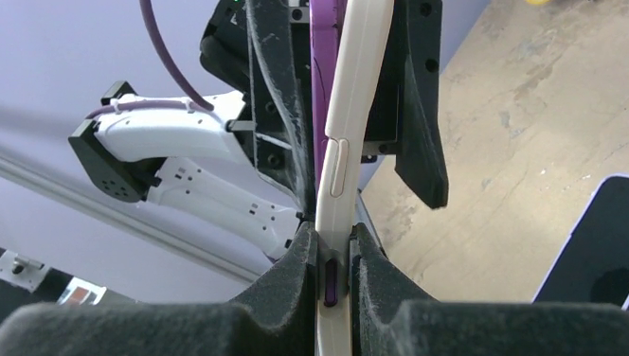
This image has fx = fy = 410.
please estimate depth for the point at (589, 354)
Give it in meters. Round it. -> The camera is 0.03 m from the point at (589, 354).
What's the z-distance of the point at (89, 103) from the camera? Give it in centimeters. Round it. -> That's 80 cm.
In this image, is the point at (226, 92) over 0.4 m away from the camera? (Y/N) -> Y
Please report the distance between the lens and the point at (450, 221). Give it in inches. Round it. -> Close to 20 in.
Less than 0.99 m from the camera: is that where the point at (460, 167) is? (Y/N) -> Y
